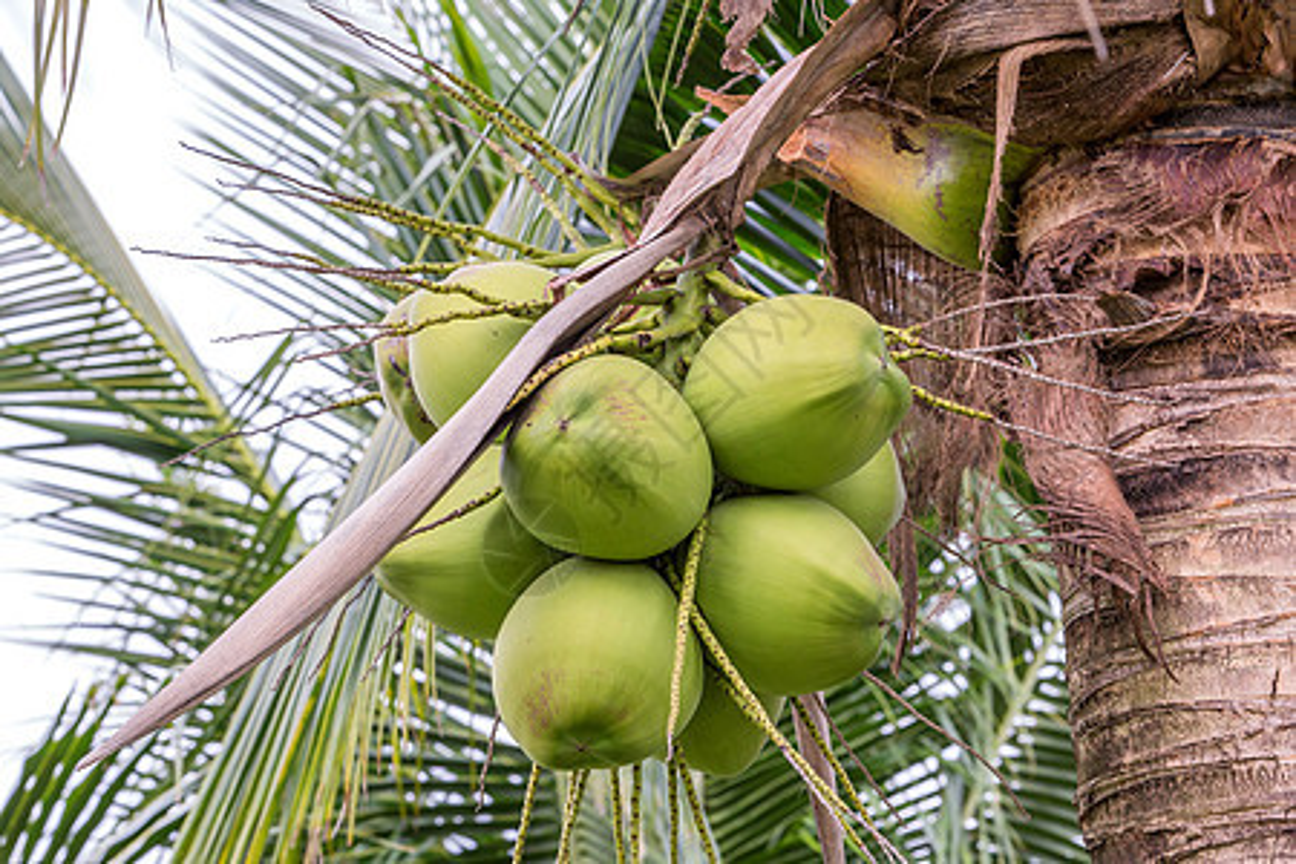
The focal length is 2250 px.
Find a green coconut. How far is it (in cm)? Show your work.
Pixel: (790, 393)
Endpoints: (715, 459), (874, 321)
Span in the image = √((874 − 715)² + (459 − 321)²) = 211 px
True span ≈ 18.3 cm
Depth = focal length × true span / span in the image = 2250 × 18.3 / 211 = 195.1 cm
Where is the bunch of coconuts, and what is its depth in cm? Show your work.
Pixel: (640, 511)
Endpoints: (444, 499), (882, 534)
Span in the image = √((882 − 444)² + (534 − 499)²) = 439 px
True span ≈ 37.9 cm
Depth = focal length × true span / span in the image = 2250 × 37.9 / 439 = 194.2 cm
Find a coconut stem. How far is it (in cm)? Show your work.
Pixel: (684, 626)
Endpoints: (669, 753), (704, 516)
Span in the image = √((704 − 669)² + (753 − 516)²) = 240 px
True span ≈ 19.9 cm
Depth = focal length × true span / span in the image = 2250 × 19.9 / 240 = 186.6 cm
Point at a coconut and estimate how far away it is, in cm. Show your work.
Pixel: (591, 666)
Endpoints: (565, 770), (617, 565)
Span in the image = √((617 − 565)² + (770 − 565)²) = 211 px
True span ≈ 17.8 cm
Depth = focal length × true span / span in the image = 2250 × 17.8 / 211 = 189.8 cm
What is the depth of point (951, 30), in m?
2.315
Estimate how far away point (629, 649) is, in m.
1.885
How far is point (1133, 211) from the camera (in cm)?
232.3
